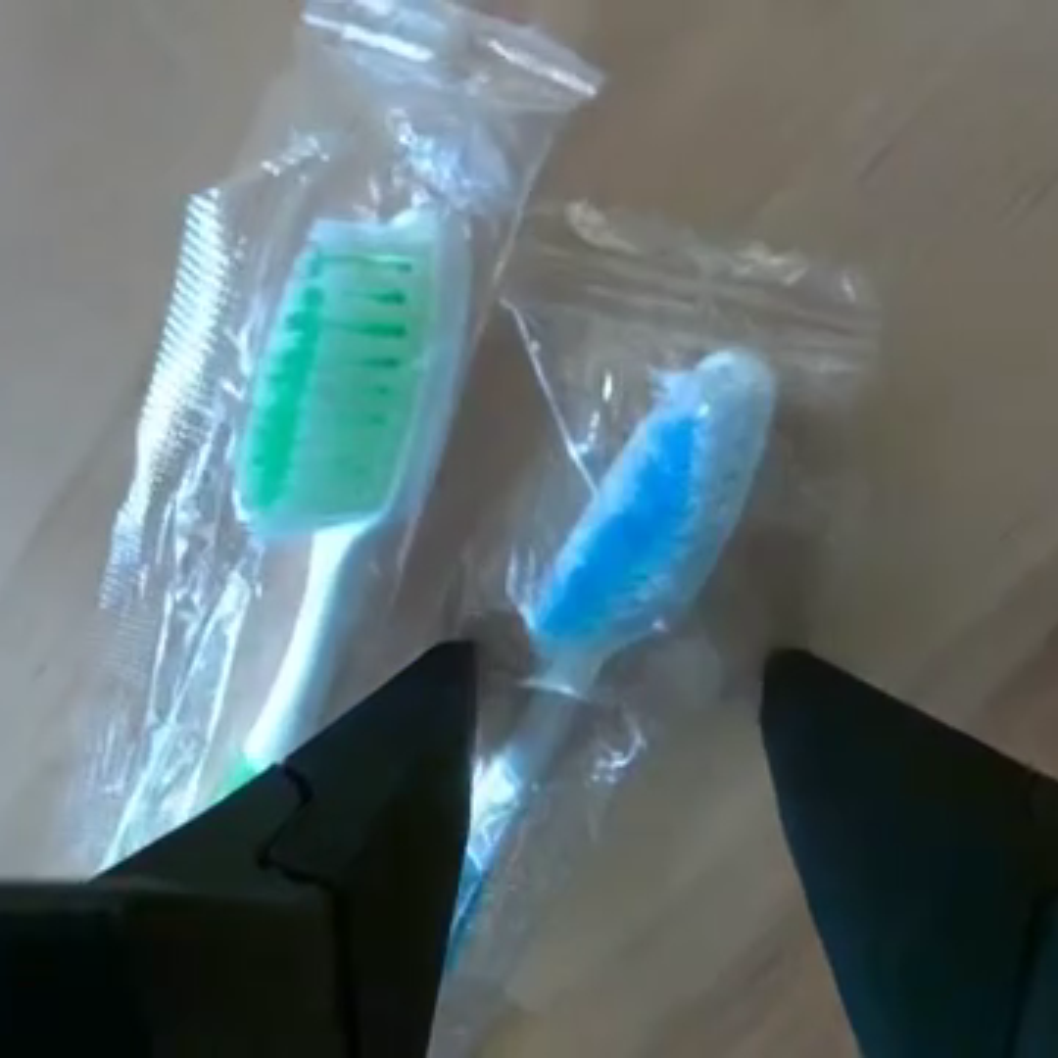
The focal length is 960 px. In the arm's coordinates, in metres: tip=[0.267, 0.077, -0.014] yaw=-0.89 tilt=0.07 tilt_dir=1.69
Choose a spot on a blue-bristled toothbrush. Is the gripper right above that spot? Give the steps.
Blue-bristled toothbrush: pixel (639, 545)
Spot straight below the gripper: (623, 703)
Gap right in the picture ≈ 0.000 m
Gap up in the picture ≈ 0.023 m
Picture right, in the arm's axes = (cos(yaw), sin(yaw)) = (cos(-0.89), sin(-0.89)) = (0.629, -0.777)
Picture up, in the arm's axes = (-sin(yaw), cos(yaw)) = (0.777, 0.629)
Move = gap right · picture right + gap up · picture up = 0.000 · (0.629, -0.777) + 0.023 · (0.777, 0.629) = (0.018, 0.014) m
New position = tip + move = (0.267, 0.077) + (0.018, 0.014) = (0.285, 0.091) m
Distance to move = √(0.018² + 0.014²) = 0.023 m
Lined up (within 0.02 m)? 0.023 ≥ 0.02, so no
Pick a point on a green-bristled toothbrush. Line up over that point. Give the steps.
Green-bristled toothbrush: pixel (310, 383)
Spot straight below the gripper: (623, 703)
Gap right in the picture ≈ -0.029 m
Gap up in the picture ≈ 0.039 m
Picture right, in the arm's axes = (cos(yaw), sin(yaw)) = (cos(-0.89), sin(-0.89)) = (0.629, -0.777)
Picture up, in the arm's axes = (-sin(yaw), cos(yaw)) = (0.777, 0.629)
Move = gap right · picture right + gap up · picture up = -0.029 · (0.629, -0.777) + 0.039 · (0.777, 0.629) = (0.012, 0.047) m
New position = tip + move = (0.267, 0.077) + (0.012, 0.047) = (0.279, 0.124) m
Distance to move = √(0.012² + 0.047²) = 0.049 m
Lined up to begin with (within 0.02 m)? 0.049 ≥ 0.02, so no
